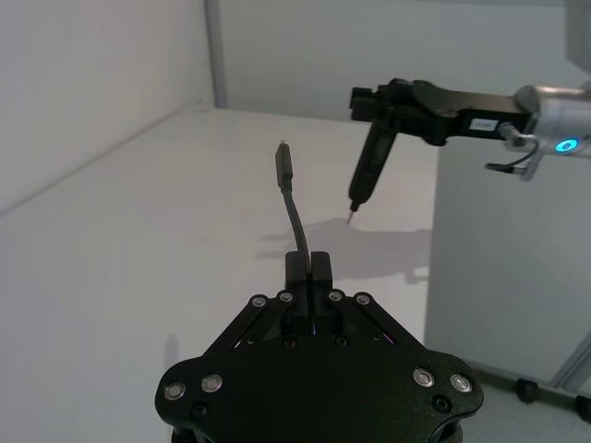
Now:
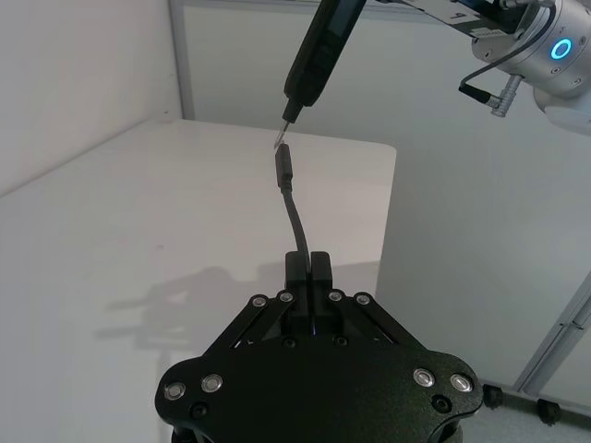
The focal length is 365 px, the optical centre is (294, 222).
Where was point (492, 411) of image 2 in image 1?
[527, 406]
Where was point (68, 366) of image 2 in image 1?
[127, 354]
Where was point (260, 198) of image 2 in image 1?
[301, 188]
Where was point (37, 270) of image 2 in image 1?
[89, 259]
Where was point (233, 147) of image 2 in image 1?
[268, 135]
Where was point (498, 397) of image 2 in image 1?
[533, 392]
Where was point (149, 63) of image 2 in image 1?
[183, 51]
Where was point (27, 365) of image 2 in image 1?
[88, 352]
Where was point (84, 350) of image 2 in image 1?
[140, 338]
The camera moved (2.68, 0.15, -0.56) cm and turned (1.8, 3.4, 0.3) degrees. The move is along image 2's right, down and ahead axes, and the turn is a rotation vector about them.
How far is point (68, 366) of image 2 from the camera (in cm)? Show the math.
Match in image 1: (127, 354)
Lens distortion: small
Corrected for the turn = (127, 354) rotated by (-1.8, -3.4, -0.3) degrees = (99, 372)
Parallax in x = 99 - 68 = 31 px
Pixels from centre = 99 - 294 = -195 px
Depth = (focal length * move right - pixels from centre * move ahead) / parallax = (365 * 2.68 - (-195) * (-0.56)) / 31 = (978.2 - 109.2) / 31 = 869 / 31 = 28.0 cm
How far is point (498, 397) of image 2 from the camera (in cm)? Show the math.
Match in image 1: (533, 392)
Lens distortion: small
Corrected for the turn = (533, 392) rotated by (-1.8, -3.4, -0.3) degrees = (507, 399)
Parallax in x = 507 - 498 = 9 px, too small to triangulate
Depth ≈ 112.9 cm
